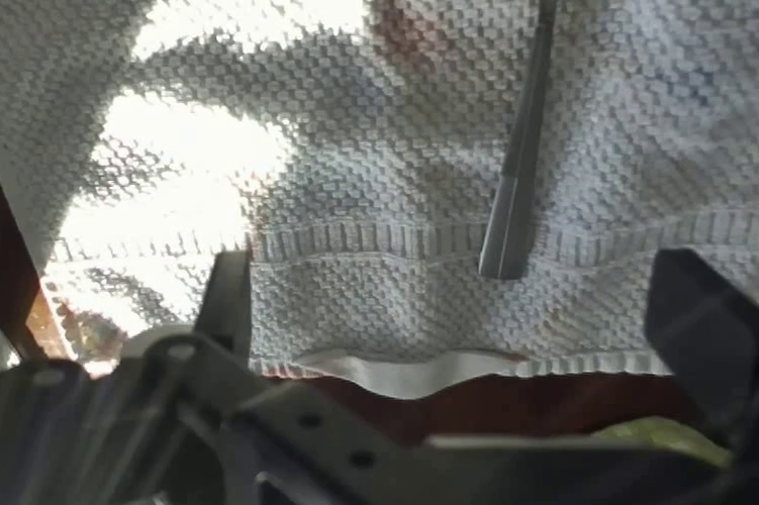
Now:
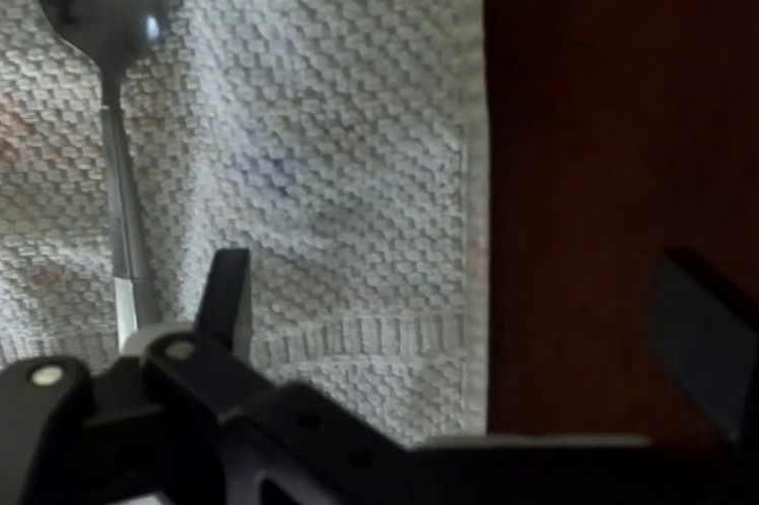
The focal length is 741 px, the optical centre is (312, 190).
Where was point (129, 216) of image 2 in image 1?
[533, 122]
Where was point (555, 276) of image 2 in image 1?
out of view
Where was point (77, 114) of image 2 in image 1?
[497, 31]
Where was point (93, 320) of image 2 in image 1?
[467, 213]
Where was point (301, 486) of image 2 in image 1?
on the gripper
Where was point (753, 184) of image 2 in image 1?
out of view
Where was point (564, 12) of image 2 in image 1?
out of view
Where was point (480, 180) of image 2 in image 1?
out of view
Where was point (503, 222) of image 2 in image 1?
out of view
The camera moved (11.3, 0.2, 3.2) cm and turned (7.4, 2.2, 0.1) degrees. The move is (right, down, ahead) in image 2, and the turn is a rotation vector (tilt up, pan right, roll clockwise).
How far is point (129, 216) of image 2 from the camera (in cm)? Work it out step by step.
In image 1: (533, 122)
Lens distortion: small
With the camera's turn undone = (533, 122) rotated by (-7.4, -2.2, -0.1) degrees = (502, 218)
Parallax in x = 502 - 129 = 373 px
Pixels from centre = 502 - 312 = 190 px
Depth = (focal length * move right - pixels from centre * move ahead) / parallax = (741 * 11.3 - 190 * 3.2) / 373 = (8373.3 - 608) / 373 = 7765.3 / 373 = 20.8 cm
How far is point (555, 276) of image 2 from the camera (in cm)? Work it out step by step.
In image 1: out of view, so can't triangulate
Depth by eye ~ 21.2 cm
